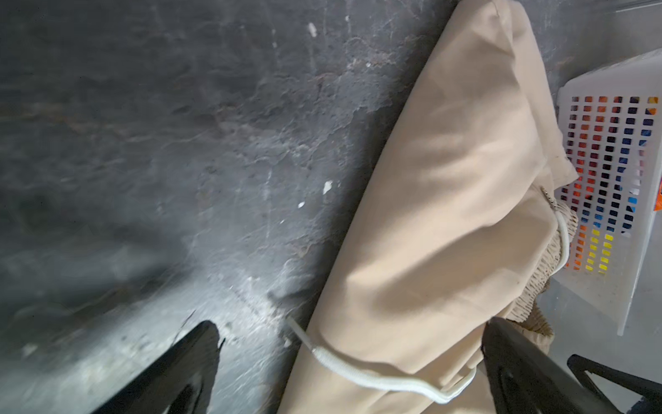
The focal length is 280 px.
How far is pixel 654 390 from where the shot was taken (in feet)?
0.81

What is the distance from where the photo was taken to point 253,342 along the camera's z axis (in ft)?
0.46

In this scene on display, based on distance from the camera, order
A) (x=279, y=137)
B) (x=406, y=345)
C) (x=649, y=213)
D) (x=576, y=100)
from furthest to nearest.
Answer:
(x=576, y=100)
(x=649, y=213)
(x=406, y=345)
(x=279, y=137)

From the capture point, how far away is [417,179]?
141mm

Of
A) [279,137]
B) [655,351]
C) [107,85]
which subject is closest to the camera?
[107,85]

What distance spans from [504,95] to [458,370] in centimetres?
15.7

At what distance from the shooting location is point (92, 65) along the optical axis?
8.4 centimetres

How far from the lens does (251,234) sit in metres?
0.13

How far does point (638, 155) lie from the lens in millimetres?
273

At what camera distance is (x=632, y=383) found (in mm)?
256

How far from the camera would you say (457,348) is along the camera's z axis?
17.1 centimetres

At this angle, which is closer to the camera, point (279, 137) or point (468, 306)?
point (279, 137)

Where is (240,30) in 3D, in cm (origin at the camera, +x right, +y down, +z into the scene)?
(-3.4, -6.3, 10.3)

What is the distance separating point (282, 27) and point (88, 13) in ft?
0.20

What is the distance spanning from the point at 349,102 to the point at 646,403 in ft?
1.24

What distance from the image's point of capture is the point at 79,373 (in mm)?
103

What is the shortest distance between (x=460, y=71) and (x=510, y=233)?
4.07 inches

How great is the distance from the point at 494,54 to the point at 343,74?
93 mm

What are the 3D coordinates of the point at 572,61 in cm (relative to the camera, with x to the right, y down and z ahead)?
(33.2, -18.7, 34.2)

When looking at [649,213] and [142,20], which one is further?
[649,213]

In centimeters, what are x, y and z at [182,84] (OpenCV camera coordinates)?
(-5.1, -4.0, 9.8)

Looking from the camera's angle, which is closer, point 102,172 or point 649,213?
point 102,172

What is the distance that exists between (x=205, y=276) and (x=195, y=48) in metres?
0.08
